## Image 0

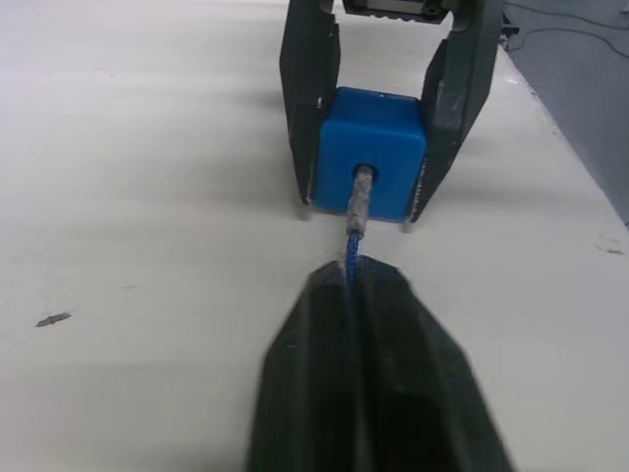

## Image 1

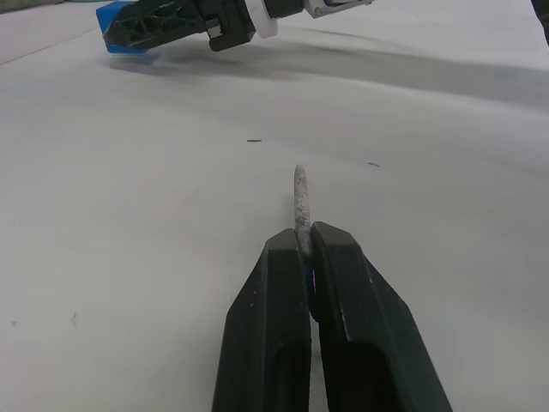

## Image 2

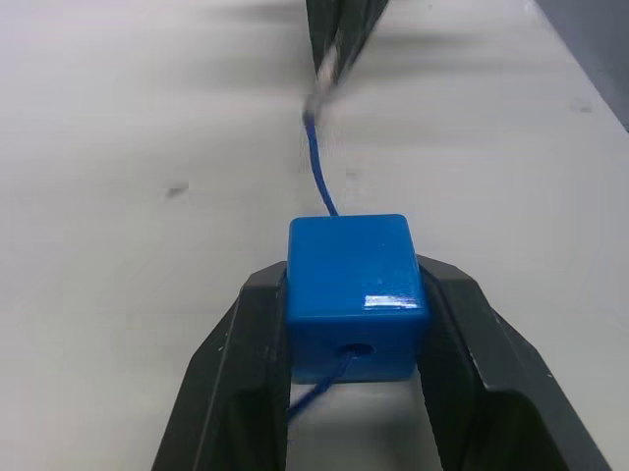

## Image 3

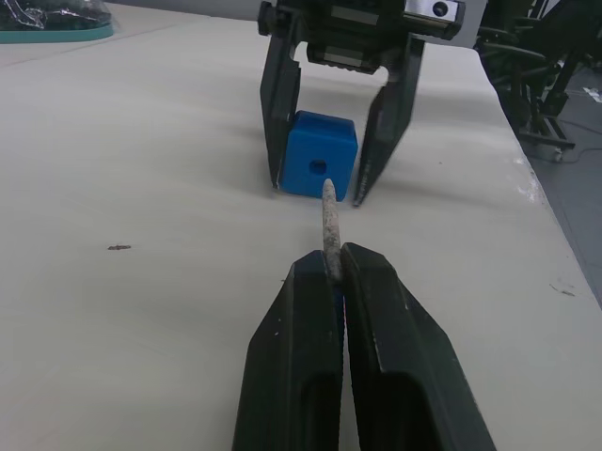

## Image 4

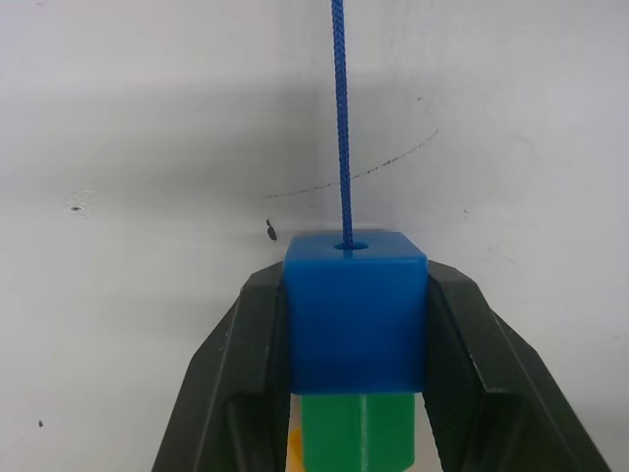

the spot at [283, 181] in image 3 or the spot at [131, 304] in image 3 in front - The spot at [131, 304] in image 3
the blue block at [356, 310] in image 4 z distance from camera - 7.7 cm
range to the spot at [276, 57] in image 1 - 26.9 cm
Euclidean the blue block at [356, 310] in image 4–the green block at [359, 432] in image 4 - 3.9 cm
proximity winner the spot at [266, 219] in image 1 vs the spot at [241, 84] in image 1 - The spot at [266, 219] in image 1
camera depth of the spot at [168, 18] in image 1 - 21.9 cm
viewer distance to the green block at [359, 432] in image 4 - 9.6 cm
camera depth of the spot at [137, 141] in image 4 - 11.3 cm
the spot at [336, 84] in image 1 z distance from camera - 23.3 cm
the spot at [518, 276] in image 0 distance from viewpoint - 11.0 cm
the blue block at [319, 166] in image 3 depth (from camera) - 16.1 cm
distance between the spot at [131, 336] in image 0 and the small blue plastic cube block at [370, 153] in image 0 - 7.8 cm
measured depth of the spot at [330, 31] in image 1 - 31.8 cm
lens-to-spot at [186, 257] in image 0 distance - 11.0 cm
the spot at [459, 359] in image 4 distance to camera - 6.3 cm
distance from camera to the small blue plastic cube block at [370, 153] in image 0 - 10.8 cm
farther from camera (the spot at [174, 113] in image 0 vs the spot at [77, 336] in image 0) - The spot at [174, 113] in image 0
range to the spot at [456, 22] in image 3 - 15.0 cm
